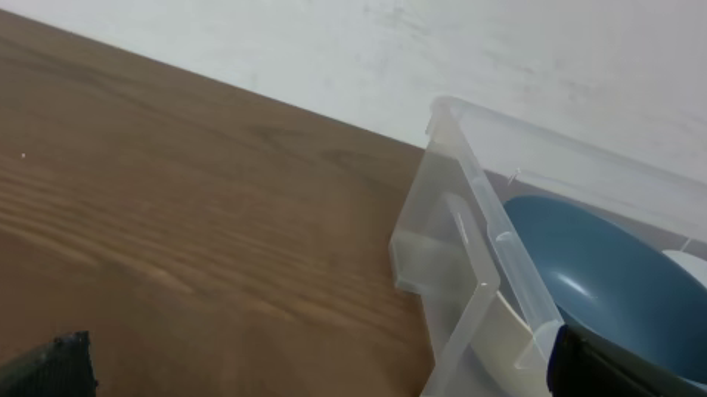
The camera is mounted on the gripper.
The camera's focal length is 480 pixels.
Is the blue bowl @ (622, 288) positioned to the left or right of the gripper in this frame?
Right.
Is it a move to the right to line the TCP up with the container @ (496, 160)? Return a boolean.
True
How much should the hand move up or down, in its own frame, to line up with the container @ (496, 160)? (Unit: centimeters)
8.7 cm down.
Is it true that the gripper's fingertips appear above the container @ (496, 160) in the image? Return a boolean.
False.
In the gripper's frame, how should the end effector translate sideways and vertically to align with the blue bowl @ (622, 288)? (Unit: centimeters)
23.8 cm right; 16.0 cm down.
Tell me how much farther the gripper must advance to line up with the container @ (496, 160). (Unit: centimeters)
30.1 cm.
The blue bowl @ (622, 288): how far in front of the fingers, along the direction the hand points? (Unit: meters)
0.222 m.
